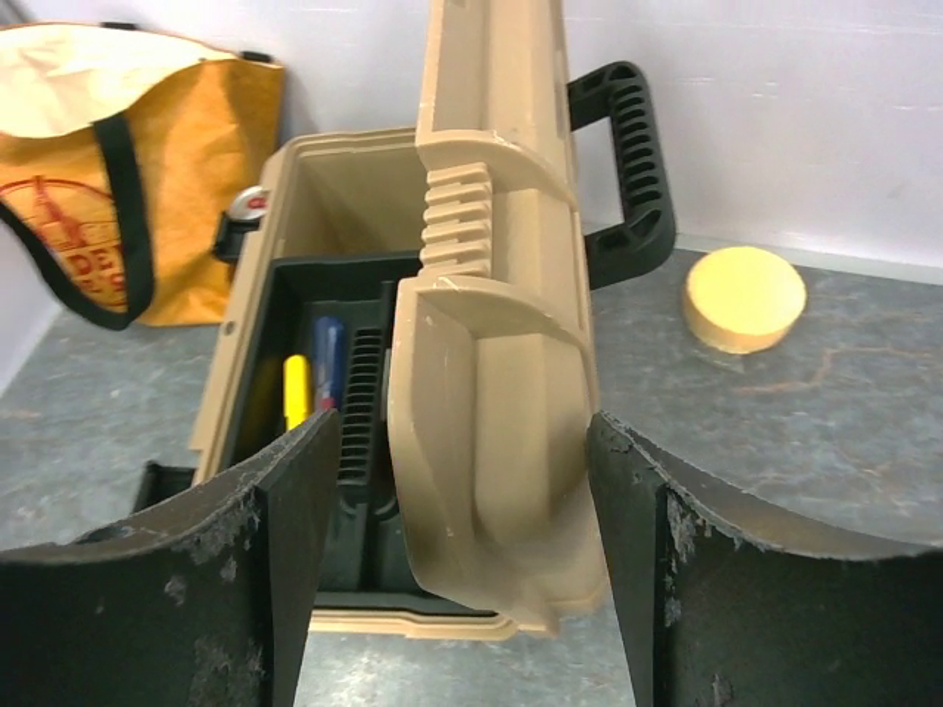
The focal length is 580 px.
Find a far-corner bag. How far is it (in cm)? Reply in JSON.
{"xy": [136, 131], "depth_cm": 55.6}
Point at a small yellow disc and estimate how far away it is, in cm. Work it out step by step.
Pixel: (744, 295)
Opposite edges: (684, 299), (805, 299)
Size in pixels = 805 - 684 = 121 px
Actual size ~ 11.1 cm
Distance = focal length * actual size / size in pixels = 580 * 11.1 / 121 = 53.2 cm
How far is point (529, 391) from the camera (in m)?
0.151
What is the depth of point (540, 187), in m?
0.175
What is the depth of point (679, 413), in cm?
55.8
